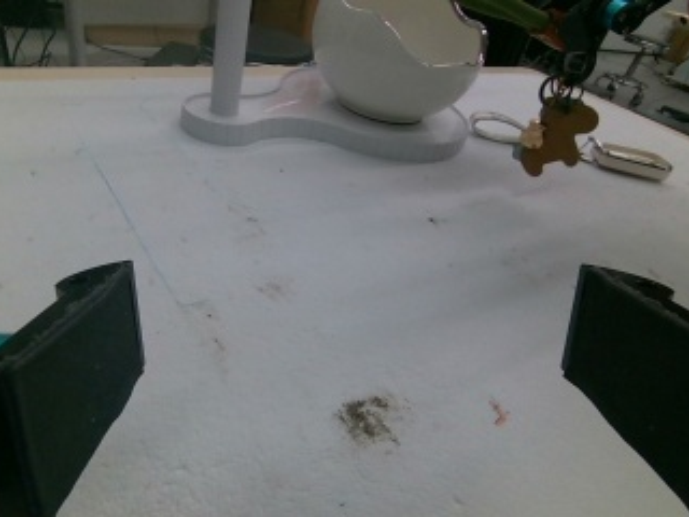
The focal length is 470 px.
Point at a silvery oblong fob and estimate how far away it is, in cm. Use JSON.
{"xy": [627, 162], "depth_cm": 41.7}
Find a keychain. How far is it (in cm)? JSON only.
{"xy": [563, 130], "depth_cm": 30.4}
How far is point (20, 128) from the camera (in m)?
0.287
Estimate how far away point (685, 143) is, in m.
0.548
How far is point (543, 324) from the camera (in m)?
0.232
